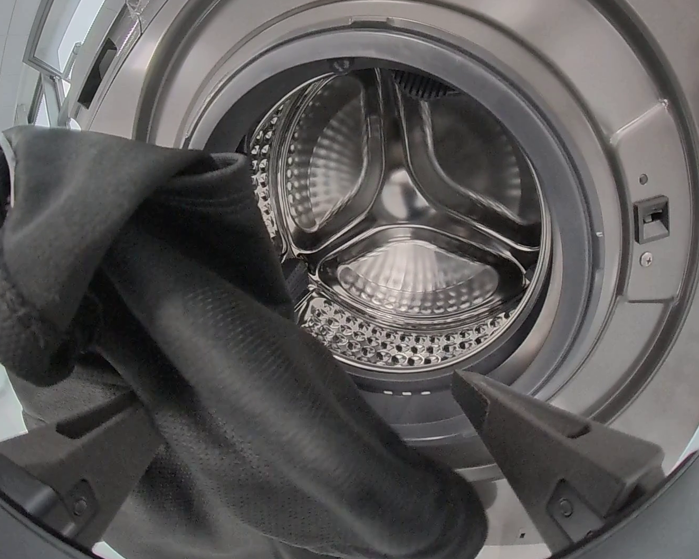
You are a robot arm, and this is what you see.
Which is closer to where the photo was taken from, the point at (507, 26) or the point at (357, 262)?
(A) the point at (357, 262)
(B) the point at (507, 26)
B

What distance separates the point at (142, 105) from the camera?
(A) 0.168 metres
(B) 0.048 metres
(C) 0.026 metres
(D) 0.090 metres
A

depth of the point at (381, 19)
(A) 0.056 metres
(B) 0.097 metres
B

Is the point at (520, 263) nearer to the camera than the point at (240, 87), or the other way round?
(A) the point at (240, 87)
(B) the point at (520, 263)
A

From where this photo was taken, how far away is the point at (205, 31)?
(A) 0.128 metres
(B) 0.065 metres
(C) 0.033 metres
A

